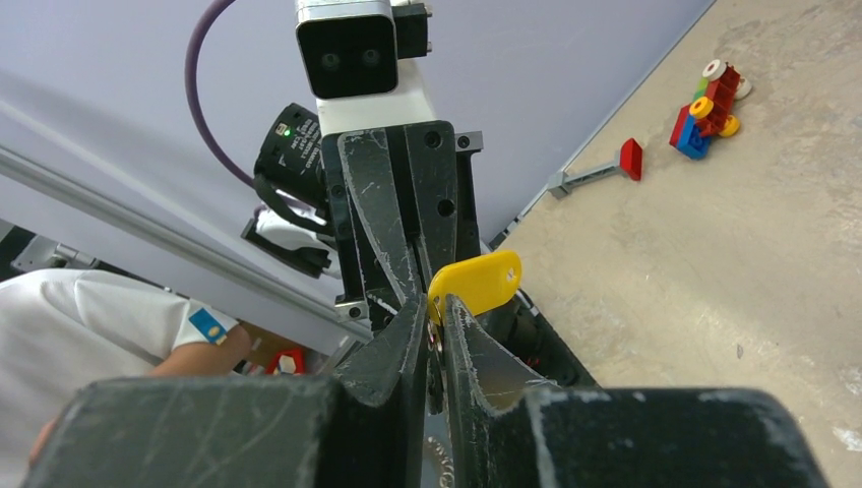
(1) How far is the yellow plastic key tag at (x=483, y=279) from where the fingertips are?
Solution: 25 millimetres
